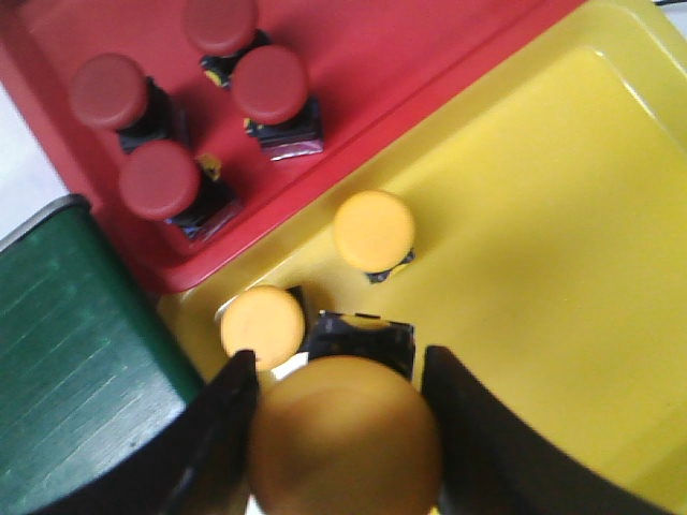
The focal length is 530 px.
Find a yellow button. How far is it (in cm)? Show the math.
Pixel: (373, 222)
Endpoints: (374, 190), (374, 271)
Span in pixels = 271 - 190 = 81 px
Actual span ≈ 3.8 cm
Depth = focal length * actual span / span in pixels = 530 * 3.8 / 81 = 24.9 cm
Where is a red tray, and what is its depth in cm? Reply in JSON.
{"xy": [388, 61], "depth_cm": 33.0}
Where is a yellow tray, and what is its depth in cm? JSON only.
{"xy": [542, 182], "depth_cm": 31.4}
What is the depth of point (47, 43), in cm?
35.1
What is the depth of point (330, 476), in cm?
9.2
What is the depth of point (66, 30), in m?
0.351
